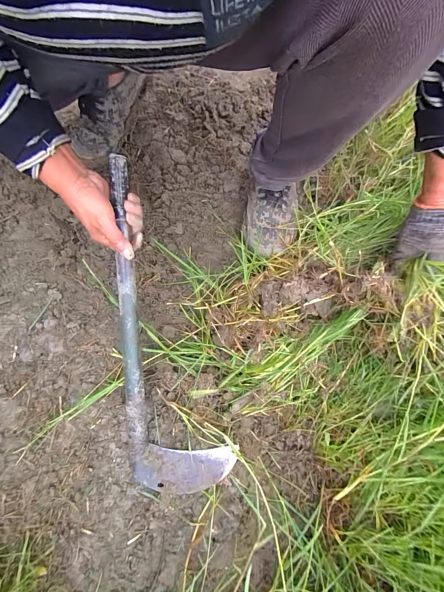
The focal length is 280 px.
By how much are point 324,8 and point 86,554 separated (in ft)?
2.03

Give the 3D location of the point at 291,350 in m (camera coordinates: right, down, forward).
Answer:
(0.105, 0.082, 0.419)

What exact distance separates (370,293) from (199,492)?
37.9 centimetres

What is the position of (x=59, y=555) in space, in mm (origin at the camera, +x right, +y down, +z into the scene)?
(-217, 345, 367)

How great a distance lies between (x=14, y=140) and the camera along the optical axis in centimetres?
29.1

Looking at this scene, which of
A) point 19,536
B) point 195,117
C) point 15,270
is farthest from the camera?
point 195,117

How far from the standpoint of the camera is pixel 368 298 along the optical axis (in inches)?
15.17

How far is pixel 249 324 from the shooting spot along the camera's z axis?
0.42 meters

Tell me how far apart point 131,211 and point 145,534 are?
453mm

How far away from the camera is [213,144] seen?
56.3 cm

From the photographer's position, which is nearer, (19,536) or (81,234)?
(19,536)

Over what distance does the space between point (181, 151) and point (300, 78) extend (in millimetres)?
376

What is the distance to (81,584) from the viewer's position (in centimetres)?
36.6

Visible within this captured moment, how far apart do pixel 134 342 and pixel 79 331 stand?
0.10 meters

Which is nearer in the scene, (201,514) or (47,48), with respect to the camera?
(47,48)

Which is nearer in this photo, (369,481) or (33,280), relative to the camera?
(369,481)

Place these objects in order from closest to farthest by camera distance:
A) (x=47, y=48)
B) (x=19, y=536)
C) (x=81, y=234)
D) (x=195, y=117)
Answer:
(x=47, y=48)
(x=19, y=536)
(x=81, y=234)
(x=195, y=117)

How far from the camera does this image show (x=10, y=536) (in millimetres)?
358

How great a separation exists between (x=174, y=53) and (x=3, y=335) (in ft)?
1.42

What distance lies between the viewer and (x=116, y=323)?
0.45 m

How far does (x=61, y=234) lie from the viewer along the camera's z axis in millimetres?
492

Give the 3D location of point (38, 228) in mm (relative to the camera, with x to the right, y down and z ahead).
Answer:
(-319, -118, 469)

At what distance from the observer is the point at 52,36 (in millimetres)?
186
